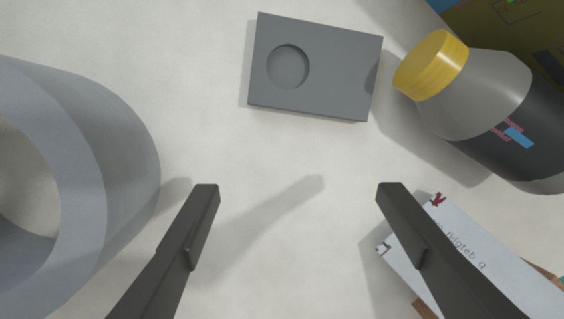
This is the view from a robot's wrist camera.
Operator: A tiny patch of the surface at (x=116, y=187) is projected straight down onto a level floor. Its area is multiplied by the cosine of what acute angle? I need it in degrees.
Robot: ~90 deg.
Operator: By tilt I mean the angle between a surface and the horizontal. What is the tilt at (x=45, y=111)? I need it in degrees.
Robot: ~0 deg.
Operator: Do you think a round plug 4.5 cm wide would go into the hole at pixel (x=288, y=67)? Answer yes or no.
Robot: No.
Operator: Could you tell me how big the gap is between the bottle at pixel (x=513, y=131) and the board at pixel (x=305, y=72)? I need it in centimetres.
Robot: ~0.8 cm.
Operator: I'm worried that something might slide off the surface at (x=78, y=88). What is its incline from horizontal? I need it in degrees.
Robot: ~90 deg.
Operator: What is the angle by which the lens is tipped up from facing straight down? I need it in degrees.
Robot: ~11 deg.
